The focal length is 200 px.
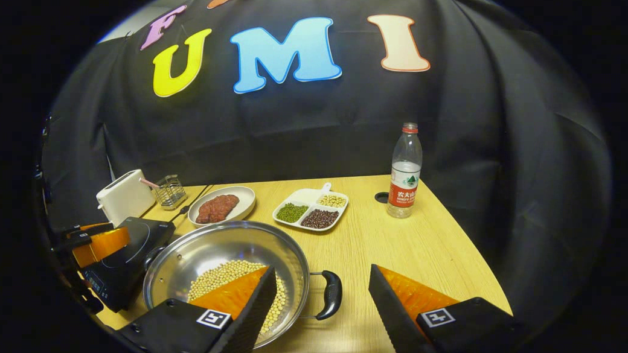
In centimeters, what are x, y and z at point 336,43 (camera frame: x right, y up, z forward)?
(6.3, 48.8, 47.9)

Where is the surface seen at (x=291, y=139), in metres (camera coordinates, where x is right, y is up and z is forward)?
(-0.074, 0.139, 0.618)

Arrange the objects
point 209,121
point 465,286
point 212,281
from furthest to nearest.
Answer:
point 209,121 → point 212,281 → point 465,286

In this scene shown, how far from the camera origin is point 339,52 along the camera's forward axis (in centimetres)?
49.2

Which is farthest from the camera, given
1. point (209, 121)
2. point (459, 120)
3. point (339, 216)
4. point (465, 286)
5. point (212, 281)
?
point (209, 121)

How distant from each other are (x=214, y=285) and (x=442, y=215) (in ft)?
1.62

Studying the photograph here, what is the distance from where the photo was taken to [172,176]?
0.58 metres

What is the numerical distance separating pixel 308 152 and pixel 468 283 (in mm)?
586

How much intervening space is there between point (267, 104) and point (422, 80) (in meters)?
0.52

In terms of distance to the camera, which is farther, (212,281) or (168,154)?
(168,154)

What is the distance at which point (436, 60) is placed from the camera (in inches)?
17.40

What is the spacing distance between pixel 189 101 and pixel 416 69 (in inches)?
32.05

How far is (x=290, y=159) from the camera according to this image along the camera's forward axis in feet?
2.12

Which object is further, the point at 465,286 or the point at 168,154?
the point at 168,154

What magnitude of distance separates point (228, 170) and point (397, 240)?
2.055 ft

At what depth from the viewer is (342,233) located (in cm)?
37.5

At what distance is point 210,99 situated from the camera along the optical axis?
1.905ft

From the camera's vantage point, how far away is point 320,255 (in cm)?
32.4

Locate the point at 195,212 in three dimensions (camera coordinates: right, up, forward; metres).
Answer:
(-0.349, -0.113, 0.483)

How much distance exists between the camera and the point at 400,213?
0.39m

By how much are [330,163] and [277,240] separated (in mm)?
402

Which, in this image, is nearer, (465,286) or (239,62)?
(465,286)

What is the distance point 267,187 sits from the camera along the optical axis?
636mm
